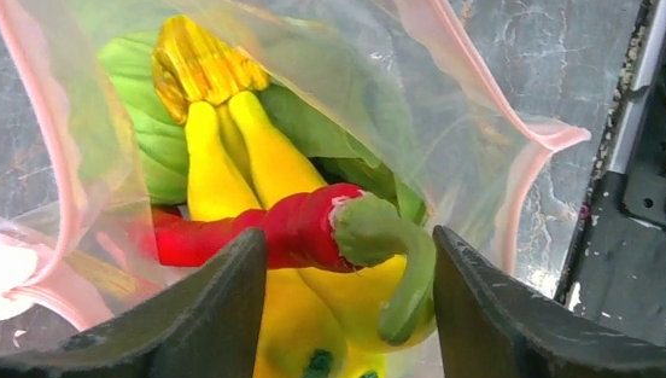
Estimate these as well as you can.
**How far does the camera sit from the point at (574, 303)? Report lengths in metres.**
0.32

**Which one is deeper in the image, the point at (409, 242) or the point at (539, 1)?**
point at (539, 1)

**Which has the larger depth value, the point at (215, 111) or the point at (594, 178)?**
point at (594, 178)

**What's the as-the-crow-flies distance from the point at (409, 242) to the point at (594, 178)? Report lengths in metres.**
0.25

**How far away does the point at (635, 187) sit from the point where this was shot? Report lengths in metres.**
0.32

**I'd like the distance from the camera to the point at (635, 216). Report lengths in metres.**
0.32

